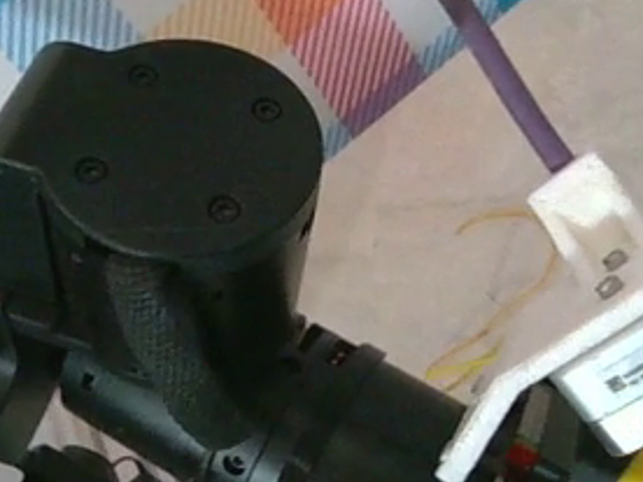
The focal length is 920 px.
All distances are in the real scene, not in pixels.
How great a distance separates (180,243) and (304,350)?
7.4 cm

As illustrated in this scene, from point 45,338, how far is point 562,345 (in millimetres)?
114

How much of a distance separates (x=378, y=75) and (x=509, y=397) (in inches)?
25.05

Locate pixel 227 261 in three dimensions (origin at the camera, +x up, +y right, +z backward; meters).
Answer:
(-0.004, -0.017, -0.167)

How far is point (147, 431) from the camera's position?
0.746 feet

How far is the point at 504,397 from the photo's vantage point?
199mm

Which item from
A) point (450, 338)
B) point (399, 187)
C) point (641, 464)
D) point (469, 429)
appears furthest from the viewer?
point (399, 187)

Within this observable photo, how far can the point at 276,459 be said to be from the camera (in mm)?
217

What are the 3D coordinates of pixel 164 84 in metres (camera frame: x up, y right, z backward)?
(0.032, -0.033, -0.188)

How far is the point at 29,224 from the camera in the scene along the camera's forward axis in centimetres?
18.2

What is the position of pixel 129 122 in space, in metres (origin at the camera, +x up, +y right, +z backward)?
(0.024, -0.038, -0.181)

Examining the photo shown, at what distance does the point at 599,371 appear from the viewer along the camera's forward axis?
0.641 feet

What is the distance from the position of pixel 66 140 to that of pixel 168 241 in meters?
0.031

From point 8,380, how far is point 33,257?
0.045 m

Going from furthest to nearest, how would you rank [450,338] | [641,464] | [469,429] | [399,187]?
[399,187], [450,338], [641,464], [469,429]

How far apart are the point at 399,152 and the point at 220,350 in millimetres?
538

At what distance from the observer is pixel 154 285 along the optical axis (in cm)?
16.7

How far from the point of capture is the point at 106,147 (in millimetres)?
176

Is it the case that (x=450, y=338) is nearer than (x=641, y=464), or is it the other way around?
(x=641, y=464)

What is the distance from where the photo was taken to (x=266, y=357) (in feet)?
0.681

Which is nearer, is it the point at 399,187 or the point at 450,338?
the point at 450,338

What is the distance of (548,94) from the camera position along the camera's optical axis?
666 mm

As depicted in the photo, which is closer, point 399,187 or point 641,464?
point 641,464
